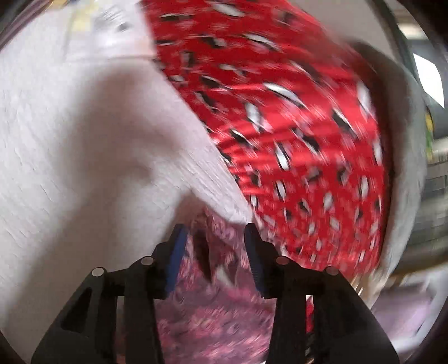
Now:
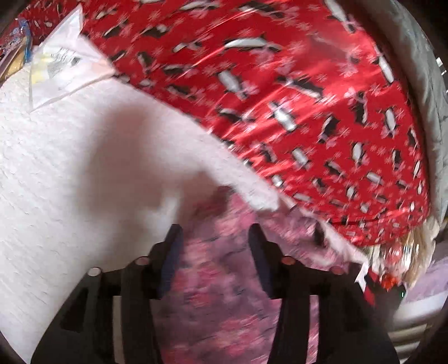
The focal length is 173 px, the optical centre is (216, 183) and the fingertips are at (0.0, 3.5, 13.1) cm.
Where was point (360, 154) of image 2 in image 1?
[330, 204]
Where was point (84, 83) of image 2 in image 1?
[124, 55]
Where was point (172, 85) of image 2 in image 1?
[202, 92]
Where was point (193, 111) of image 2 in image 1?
[209, 121]
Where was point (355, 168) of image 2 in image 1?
[322, 213]
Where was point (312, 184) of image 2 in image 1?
[283, 213]
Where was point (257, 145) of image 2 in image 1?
[251, 169]
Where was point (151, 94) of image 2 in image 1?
[178, 90]
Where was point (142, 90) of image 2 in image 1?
[171, 83]
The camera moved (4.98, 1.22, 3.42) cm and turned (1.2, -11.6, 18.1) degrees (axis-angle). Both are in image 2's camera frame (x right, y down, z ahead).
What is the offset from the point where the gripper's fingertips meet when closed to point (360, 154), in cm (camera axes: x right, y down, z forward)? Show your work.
In image 1: (330, 204)
Lens distortion: too large to triangulate
Depth ~ 20.1 cm
Right of the camera ~ 23.0 cm
Down from the camera ~ -4.7 cm
From the fingertips = (right, down, depth) - fingertips = (23.0, -4.7, 20.1) - (0.0, 3.5, 13.1) = (23.0, -8.2, 7.0) cm
If I closed now, would that point be between the fingertips? no
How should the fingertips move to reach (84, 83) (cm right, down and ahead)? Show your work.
In image 1: (124, 55)
Lens distortion: too large to triangulate
Depth ~ 14.8 cm
Right of the camera ~ -17.4 cm
Down from the camera ~ -13.2 cm
From the fingertips = (right, down, depth) - fingertips = (-17.4, -13.2, 14.8) - (0.0, 3.5, 13.1) = (-17.4, -16.7, 1.7) cm
If I closed now, would that point be between the fingertips? no
